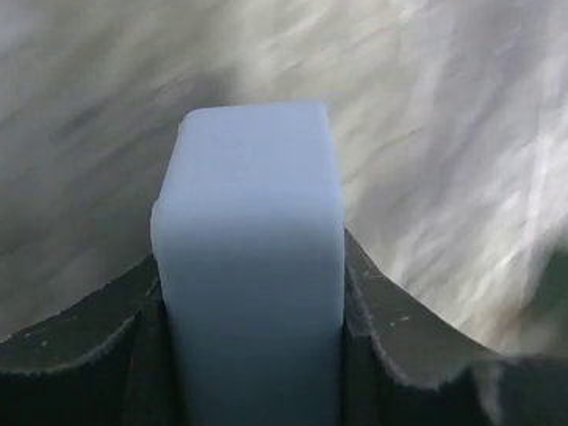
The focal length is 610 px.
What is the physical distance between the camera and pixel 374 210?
207 millimetres

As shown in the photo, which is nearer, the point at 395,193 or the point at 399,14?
the point at 399,14

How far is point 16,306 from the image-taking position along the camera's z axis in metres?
0.129

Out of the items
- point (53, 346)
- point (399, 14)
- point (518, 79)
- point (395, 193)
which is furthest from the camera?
point (518, 79)

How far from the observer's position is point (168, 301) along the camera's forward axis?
0.301 ft

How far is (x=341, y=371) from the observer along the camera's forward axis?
1.36 inches

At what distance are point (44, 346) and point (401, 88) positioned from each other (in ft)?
0.504

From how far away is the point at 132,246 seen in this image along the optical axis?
145mm

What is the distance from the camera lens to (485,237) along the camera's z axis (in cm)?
27.0

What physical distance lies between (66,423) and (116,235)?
11.2cm

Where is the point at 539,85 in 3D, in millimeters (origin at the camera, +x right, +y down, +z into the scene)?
(116, -58, 272)

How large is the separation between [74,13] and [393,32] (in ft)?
0.349

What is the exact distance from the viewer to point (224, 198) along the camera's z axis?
8.7 cm

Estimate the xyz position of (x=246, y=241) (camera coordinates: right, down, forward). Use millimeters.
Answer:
(-5, 4, 86)

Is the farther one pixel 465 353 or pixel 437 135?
pixel 437 135

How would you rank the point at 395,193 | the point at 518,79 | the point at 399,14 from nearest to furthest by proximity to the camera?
the point at 399,14
the point at 395,193
the point at 518,79

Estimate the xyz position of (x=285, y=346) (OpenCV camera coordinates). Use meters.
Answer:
(0.000, 0.017, 0.079)

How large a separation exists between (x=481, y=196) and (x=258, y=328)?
0.193m

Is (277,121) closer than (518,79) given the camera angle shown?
Yes

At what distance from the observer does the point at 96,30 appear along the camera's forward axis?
0.409ft

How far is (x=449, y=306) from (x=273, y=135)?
0.592 feet

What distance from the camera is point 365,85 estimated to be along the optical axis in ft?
0.617

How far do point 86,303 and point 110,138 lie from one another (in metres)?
0.048
